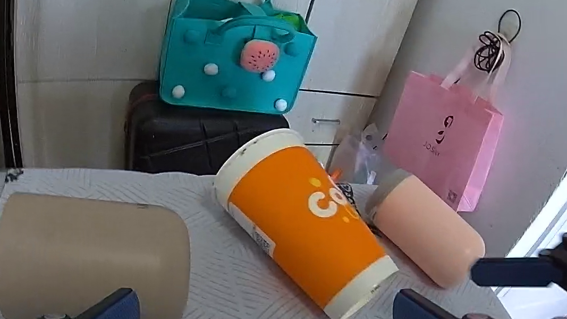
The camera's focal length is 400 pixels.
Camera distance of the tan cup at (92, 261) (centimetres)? 18.3 centimetres
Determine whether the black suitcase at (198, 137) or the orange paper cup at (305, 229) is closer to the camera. the orange paper cup
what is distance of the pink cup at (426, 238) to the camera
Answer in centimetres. 32.3 centimetres
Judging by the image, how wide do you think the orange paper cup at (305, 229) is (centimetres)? 6.8 centimetres
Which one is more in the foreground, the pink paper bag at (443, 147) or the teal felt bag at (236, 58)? the teal felt bag
